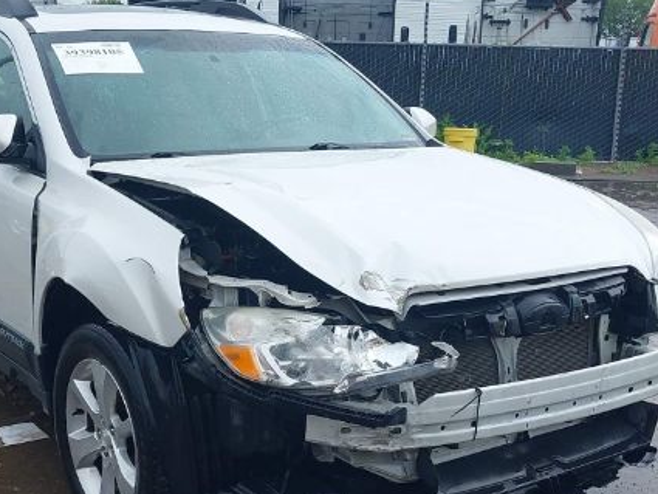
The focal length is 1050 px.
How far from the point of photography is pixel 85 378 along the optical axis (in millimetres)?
3675

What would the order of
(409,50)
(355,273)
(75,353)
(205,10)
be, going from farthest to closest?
(409,50)
(205,10)
(75,353)
(355,273)

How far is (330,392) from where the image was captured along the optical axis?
9.68ft

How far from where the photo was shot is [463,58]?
16683mm

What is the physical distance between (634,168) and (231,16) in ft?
39.8

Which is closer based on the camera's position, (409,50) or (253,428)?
(253,428)

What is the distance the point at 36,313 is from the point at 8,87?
3.67 ft

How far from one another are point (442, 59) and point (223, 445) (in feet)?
46.3

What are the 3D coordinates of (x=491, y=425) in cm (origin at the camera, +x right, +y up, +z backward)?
(48, -53, -312)

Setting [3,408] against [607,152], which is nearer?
[3,408]

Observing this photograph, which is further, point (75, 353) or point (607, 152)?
point (607, 152)

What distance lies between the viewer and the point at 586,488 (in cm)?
364

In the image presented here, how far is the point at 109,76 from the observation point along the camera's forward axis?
432 centimetres

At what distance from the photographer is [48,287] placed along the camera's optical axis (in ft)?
12.3

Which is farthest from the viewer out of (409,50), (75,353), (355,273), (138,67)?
(409,50)

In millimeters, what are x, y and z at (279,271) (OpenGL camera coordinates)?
(-155, -78, -3286)

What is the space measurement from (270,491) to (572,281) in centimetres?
119

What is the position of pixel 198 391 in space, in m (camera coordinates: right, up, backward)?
(-0.40, -0.44, -3.20)

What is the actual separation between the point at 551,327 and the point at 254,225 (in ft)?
3.21

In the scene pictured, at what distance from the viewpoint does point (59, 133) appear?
157 inches

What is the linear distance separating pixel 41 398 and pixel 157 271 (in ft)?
3.86

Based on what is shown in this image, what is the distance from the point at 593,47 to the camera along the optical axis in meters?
17.0

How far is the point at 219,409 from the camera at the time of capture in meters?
3.20
